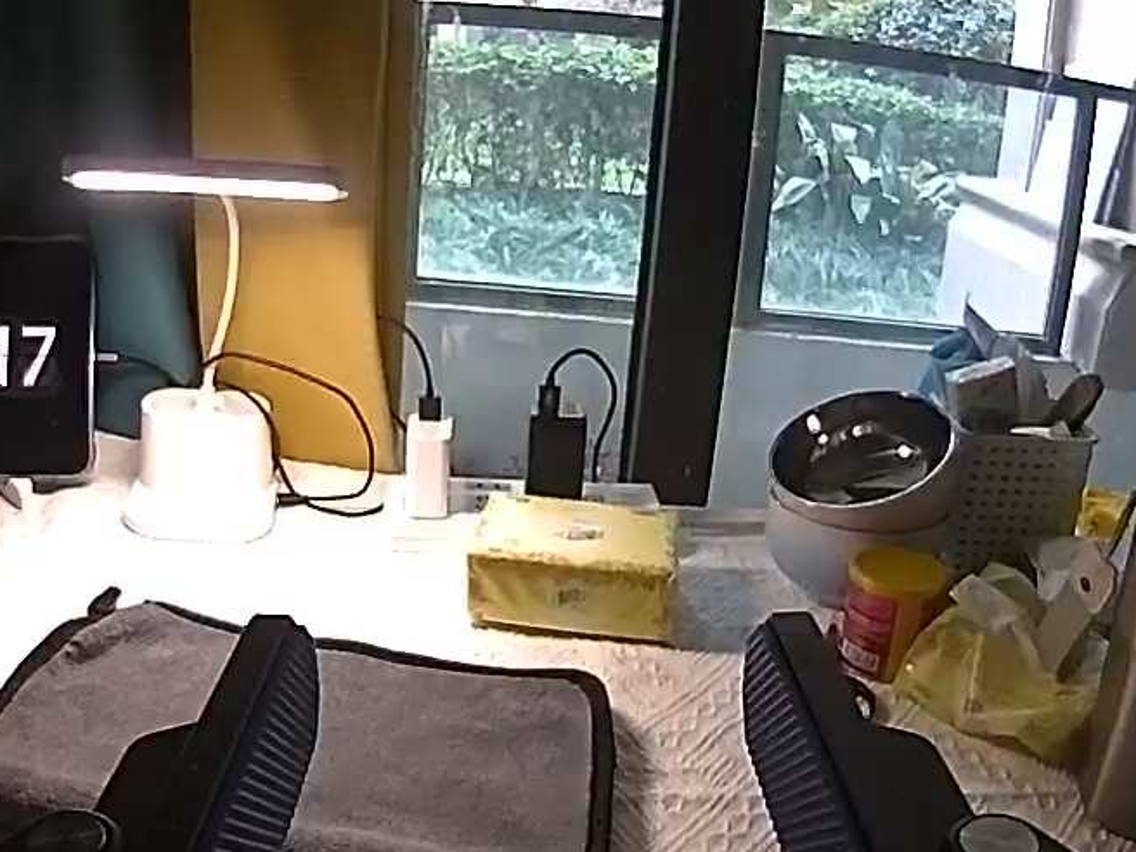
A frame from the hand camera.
What is the longest measurement of the yellow tissue pack at (548, 563)?
A: 16.6 cm
B: 5.8 cm
C: 8.2 cm
D: 11.7 cm
D

I'd like the distance from the camera to the lamp at (201, 484).
A: 137.3 cm
B: 510.5 cm
C: 71.2 cm
D: 264.8 cm
C

Range to the dark grey towel at (452, 790)?
A: 44.8 cm
B: 21.8 cm
A

Estimate how far the dark grey towel at (452, 790) lies from the yellow tissue pack at (548, 563) in the physical scene.
A: 17.3 cm
B: 33.2 cm
A

